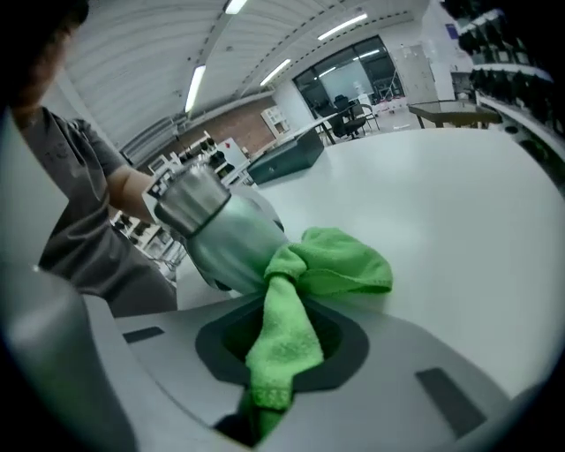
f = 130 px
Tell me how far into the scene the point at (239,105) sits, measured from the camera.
12 feet

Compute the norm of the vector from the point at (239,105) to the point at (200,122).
6 feet

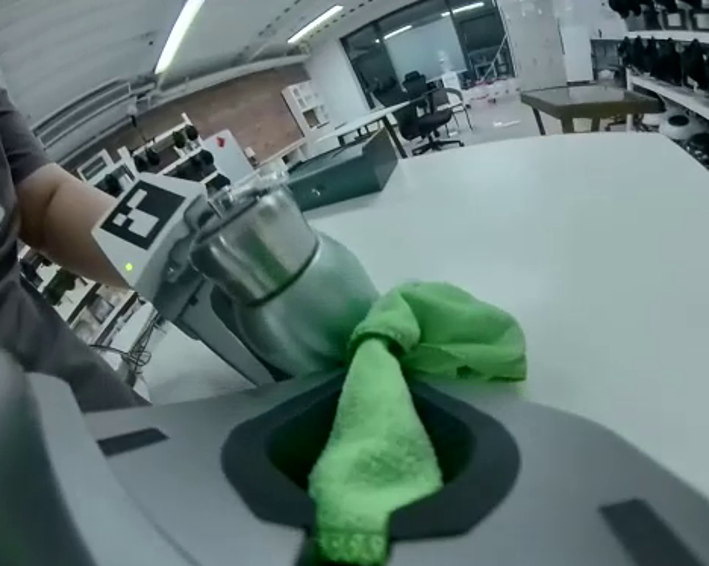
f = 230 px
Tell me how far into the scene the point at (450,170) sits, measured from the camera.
1 foot

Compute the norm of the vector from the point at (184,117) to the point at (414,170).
13 feet

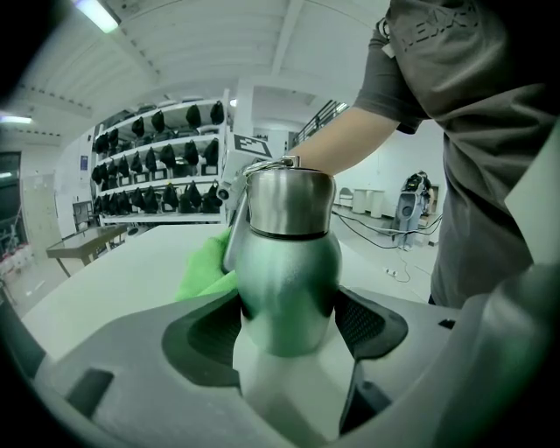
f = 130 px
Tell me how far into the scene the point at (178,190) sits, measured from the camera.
4 feet

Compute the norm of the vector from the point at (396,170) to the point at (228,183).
13 feet

